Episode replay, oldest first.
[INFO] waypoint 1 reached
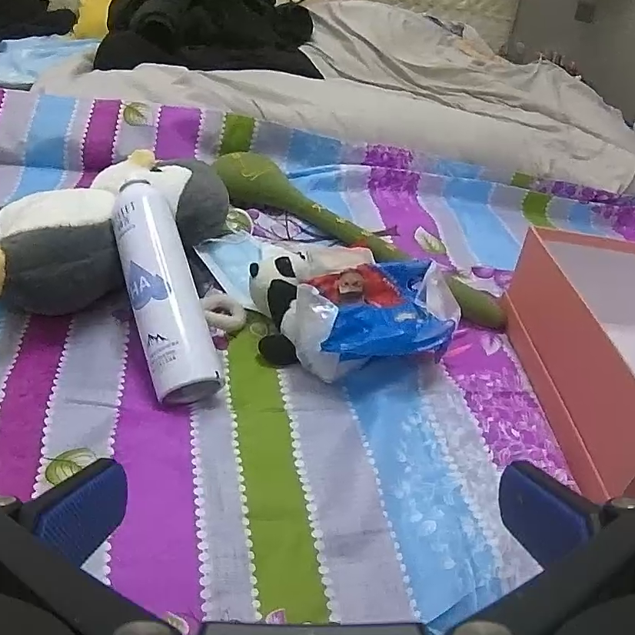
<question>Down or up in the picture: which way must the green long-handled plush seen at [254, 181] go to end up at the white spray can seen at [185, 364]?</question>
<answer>Down.</answer>
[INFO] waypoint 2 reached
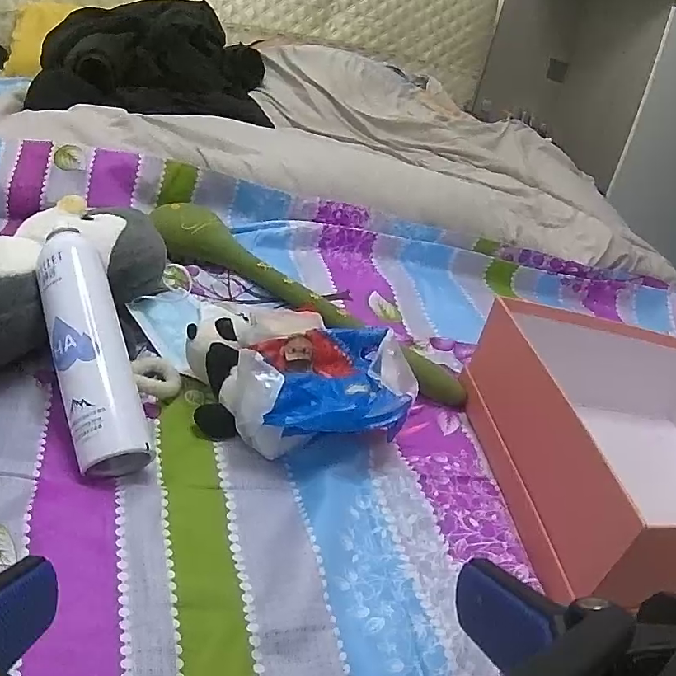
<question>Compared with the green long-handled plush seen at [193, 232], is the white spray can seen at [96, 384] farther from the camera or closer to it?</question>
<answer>Closer.</answer>
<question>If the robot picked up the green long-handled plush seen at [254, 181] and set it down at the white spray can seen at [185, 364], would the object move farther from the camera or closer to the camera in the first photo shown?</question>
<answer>Closer.</answer>
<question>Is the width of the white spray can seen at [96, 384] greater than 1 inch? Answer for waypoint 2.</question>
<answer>Yes.</answer>
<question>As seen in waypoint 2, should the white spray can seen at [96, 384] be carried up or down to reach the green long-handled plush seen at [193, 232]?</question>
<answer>Up.</answer>
